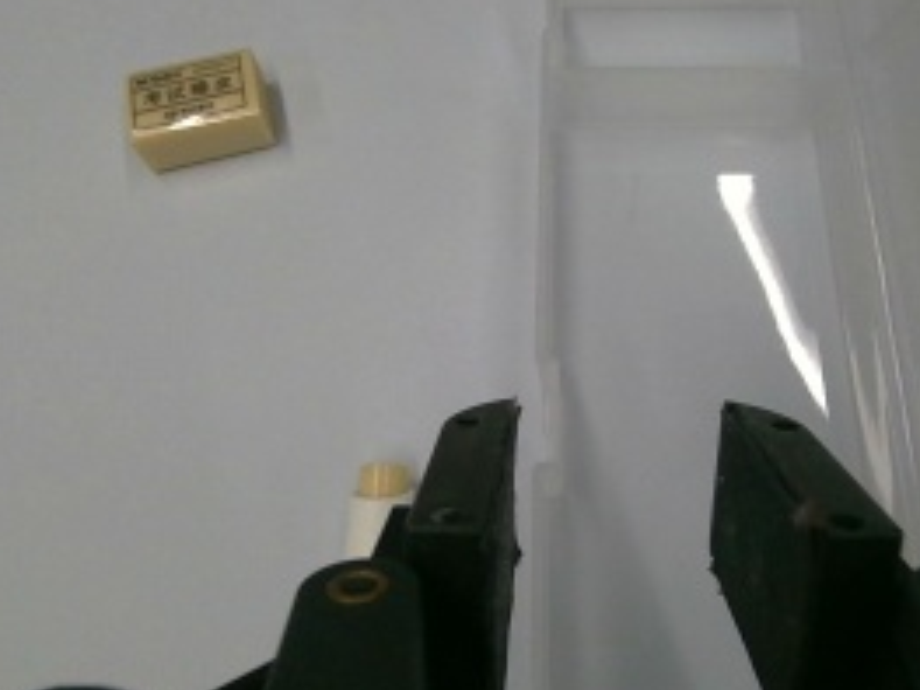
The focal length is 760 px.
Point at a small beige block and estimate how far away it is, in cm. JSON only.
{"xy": [194, 99], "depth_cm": 18.6}
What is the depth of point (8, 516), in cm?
16.3
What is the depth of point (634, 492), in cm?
16.0
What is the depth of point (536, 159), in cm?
19.2
